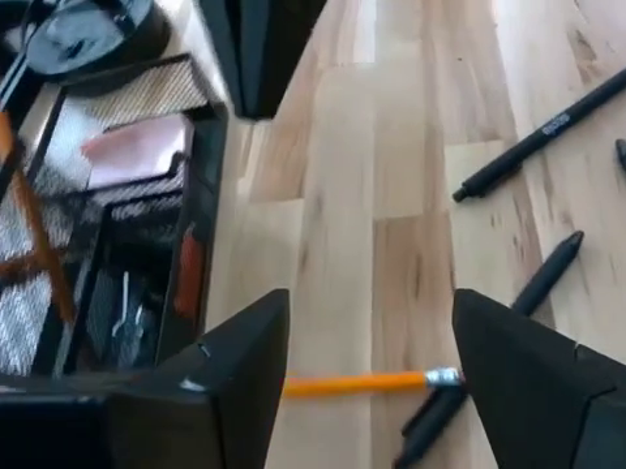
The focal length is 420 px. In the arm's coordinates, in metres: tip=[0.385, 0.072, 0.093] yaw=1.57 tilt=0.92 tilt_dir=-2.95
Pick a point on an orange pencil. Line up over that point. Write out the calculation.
Orange pencil: pixel (441, 377)
Going straight down, the gripper lands at: (418, 392)
Gap right in the picture ≈ 0.011 m
Gap up in the picture ≈ 0.006 m
Picture right, in the arm's axes = (cos(yaw), sin(yaw)) = (cos(1.57), sin(1.57)) = (0.001, 1.000)
Picture up, in the arm's axes = (-sin(yaw), cos(yaw)) = (-1.000, 0.001)
Move = gap right × picture right + gap up × picture up = 0.011 × (0.001, 1.000) + 0.006 × (-1.000, 0.001) = (-0.006, 0.011) m
New position = tip + move = (0.385, 0.072) + (-0.006, 0.011) = (0.379, 0.083) m
Length of the move = √((-0.006)² + 0.011²) = 0.013 m
Lined up to begin with (within 0.02 m)? 0.013 < 0.02, so yes
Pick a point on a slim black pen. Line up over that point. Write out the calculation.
Slim black pen: pixel (424, 427)
Going straight down, the gripper lands at: (418, 392)
Gap right in the picture ≈ 0.001 m
Gap up in the picture ≈ -0.016 m
Picture right, in the arm's axes = (cos(yaw), sin(yaw)) = (cos(1.57), sin(1.57)) = (0.001, 1.000)
Picture up, in the arm's axes = (-sin(yaw), cos(yaw)) = (-1.000, 0.001)
Move = gap right × picture right + gap up × picture up = 0.001 × (0.001, 1.000) + (-0.016) × (-1.000, 0.001) = (0.016, 0.001) m
New position = tip + move = (0.385, 0.072) + (0.016, 0.001) = (0.401, 0.073) m
Length of the move = √(0.016² + 0.001²) = 0.016 m
Lined up to begin with (within 0.02 m)? 0.016 < 0.02, so yes
